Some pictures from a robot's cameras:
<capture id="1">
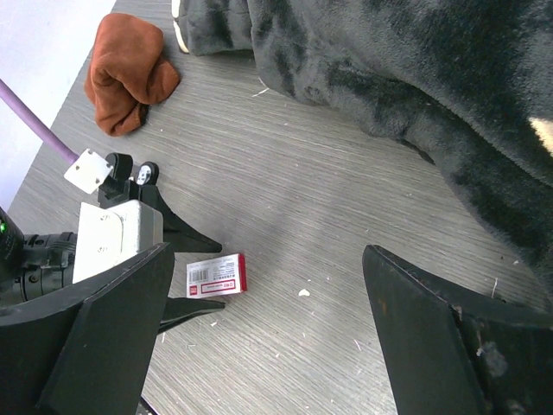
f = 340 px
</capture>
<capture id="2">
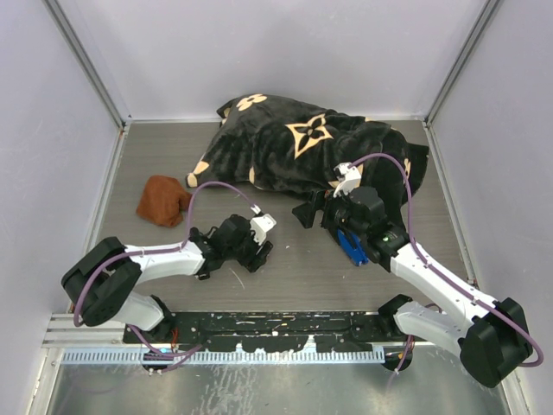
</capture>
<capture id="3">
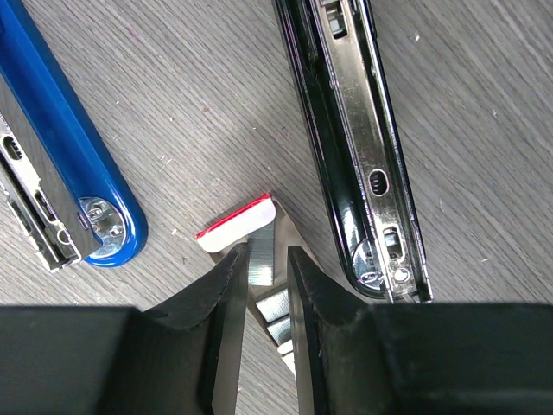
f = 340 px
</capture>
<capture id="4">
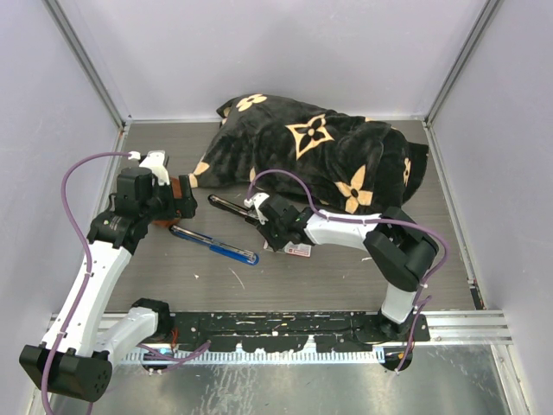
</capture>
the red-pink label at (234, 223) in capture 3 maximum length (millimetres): 38
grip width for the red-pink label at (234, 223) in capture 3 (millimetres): 11
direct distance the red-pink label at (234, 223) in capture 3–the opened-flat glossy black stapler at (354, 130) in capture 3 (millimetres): 63
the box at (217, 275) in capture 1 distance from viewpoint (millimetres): 365
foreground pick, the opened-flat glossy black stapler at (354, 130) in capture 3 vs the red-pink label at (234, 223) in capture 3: opened-flat glossy black stapler
